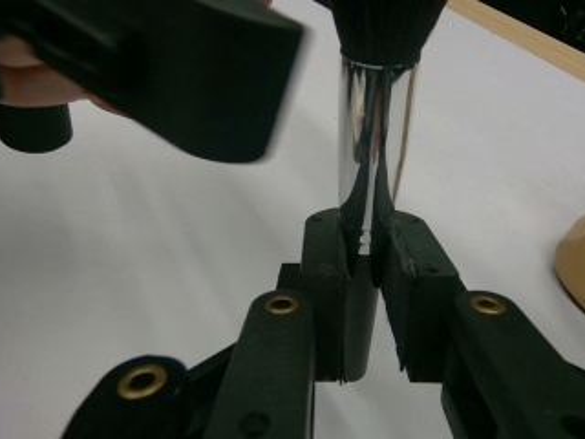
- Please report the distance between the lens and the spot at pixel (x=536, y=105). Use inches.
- The camera is 12.0 inches from the spot at pixel (x=536, y=105).
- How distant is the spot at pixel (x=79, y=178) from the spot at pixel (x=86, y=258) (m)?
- About 0.063 metres.
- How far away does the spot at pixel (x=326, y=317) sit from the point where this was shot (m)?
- I'd say 0.074 metres.
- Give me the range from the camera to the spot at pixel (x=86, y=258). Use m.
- The spot at pixel (x=86, y=258) sits about 0.209 metres away.
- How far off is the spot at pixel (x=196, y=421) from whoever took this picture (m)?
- Approximately 0.062 metres.
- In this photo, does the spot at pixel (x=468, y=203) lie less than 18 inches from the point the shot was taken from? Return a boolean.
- true
